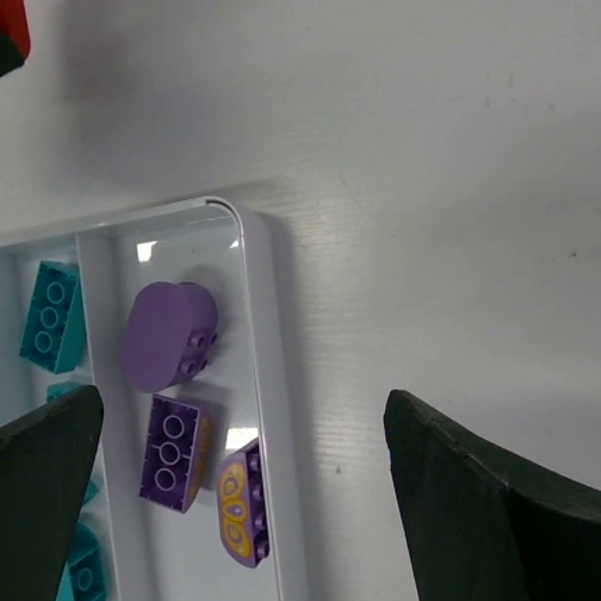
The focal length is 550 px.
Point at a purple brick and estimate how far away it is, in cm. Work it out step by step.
Location: (180, 433)
Edge pixels: (169, 507), (183, 402)
Span in the image = sqrt((183 - 169)^2 + (507 - 402)^2) = 106 px
Physical span ≈ 6.3 cm
Distance from the camera = focal length * physical span / span in the image = 550 * 6.3 / 106 = 32.7 cm
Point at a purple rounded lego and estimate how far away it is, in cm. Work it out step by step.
Location: (173, 321)
Edge pixels: (165, 387), (174, 284)
Span in the image = sqrt((174 - 165)^2 + (387 - 284)^2) = 103 px
Physical span ≈ 5.7 cm
Distance from the camera = focal length * physical span / span in the image = 550 * 5.7 / 103 = 30.4 cm
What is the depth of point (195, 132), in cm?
32.4
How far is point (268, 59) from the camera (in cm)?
30.5
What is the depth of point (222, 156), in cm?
31.9
